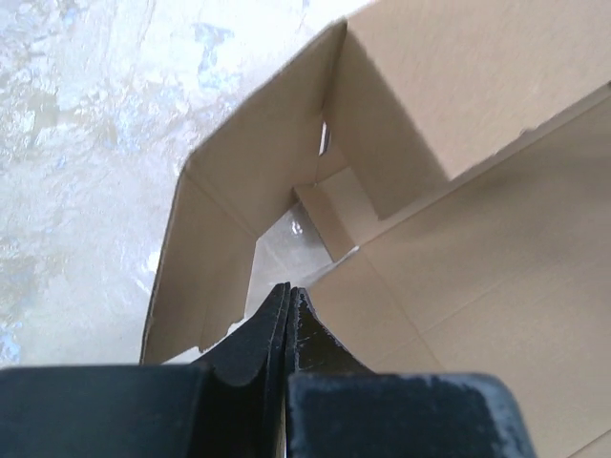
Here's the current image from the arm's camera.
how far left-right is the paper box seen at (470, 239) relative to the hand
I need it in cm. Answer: Something like 12.9 cm to the right.
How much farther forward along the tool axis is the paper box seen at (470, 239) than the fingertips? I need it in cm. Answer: 10.2 cm.
